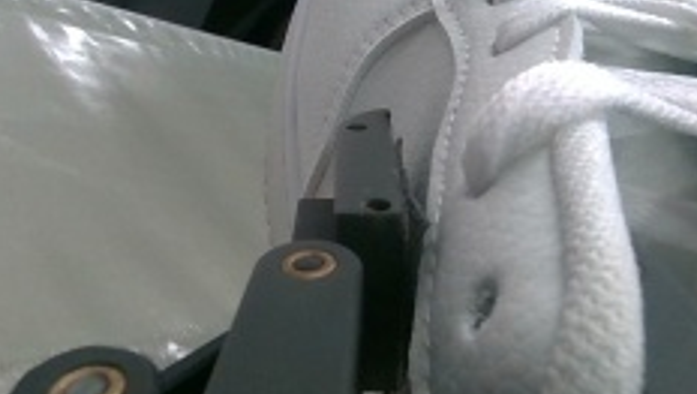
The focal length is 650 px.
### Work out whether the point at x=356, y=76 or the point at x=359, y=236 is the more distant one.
The point at x=356, y=76.

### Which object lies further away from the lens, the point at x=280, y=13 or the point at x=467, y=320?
The point at x=280, y=13.

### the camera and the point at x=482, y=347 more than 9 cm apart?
Nope.

